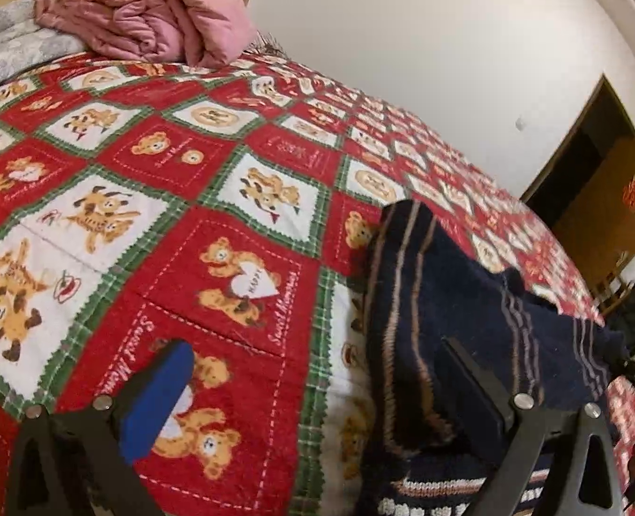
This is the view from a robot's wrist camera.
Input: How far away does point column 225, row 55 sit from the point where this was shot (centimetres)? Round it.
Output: about 39 cm
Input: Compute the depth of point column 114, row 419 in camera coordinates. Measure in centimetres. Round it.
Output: about 6 cm
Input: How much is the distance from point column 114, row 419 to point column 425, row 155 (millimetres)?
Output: about 690 mm
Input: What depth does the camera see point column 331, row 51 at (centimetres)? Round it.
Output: about 140 cm
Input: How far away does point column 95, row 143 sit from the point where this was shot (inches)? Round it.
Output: about 6 in
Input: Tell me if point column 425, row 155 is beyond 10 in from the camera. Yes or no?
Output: yes
